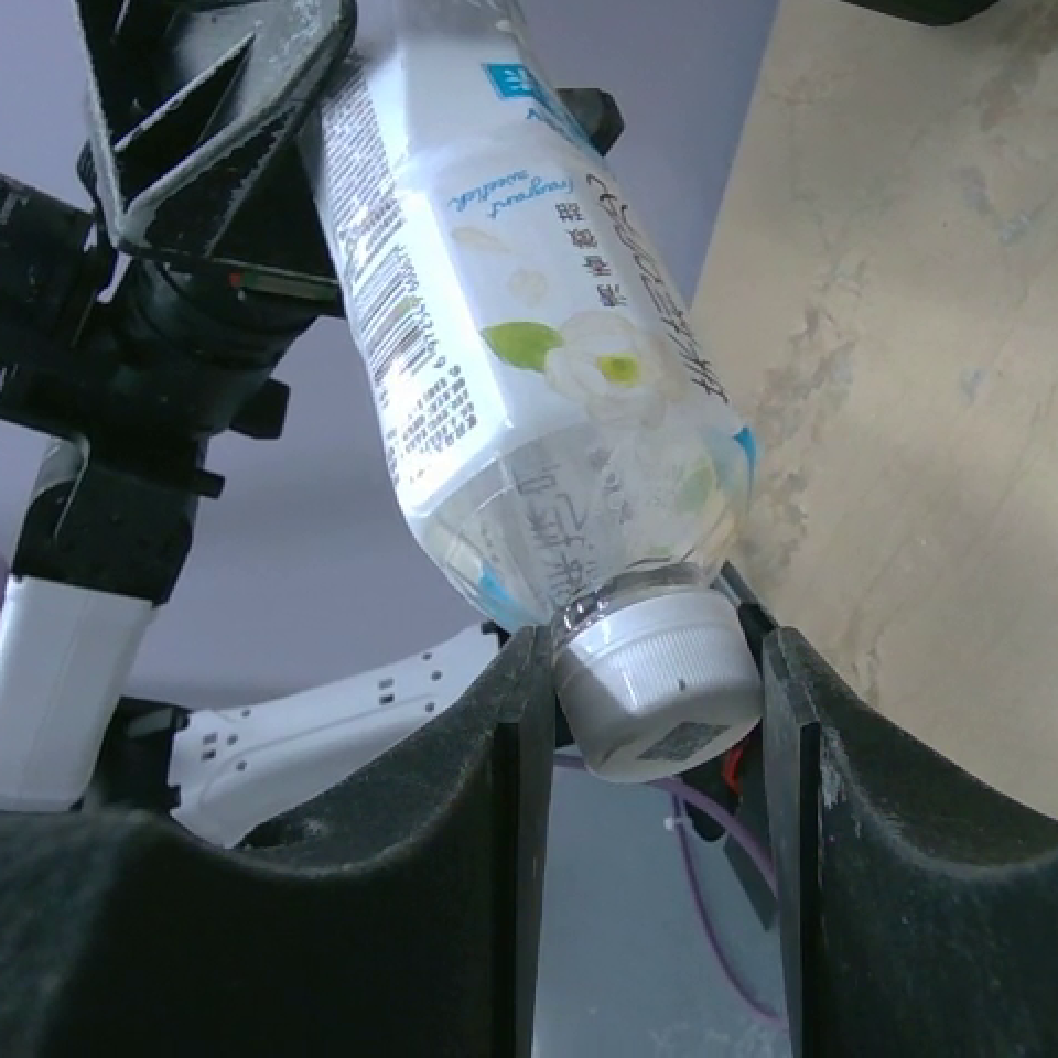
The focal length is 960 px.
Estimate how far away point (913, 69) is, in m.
0.501
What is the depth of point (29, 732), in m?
0.428
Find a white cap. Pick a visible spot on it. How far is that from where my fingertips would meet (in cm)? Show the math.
Where the fingertips would meet: pixel (662, 643), depth ≈ 15.0 cm
White cap: pixel (660, 675), depth ≈ 12.8 cm
Forward = object depth - fingertip depth = 12.8 - 15.0 = -2.2 cm
Right of the fingertips ≈ 0.0 cm
Down from the fingertips ≈ 0.2 cm
Straight-line distance = √(forward² + right² + down²) = √((-2.2)² + 0.0² + 0.2²) = 2.2 cm
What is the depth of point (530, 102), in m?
0.175
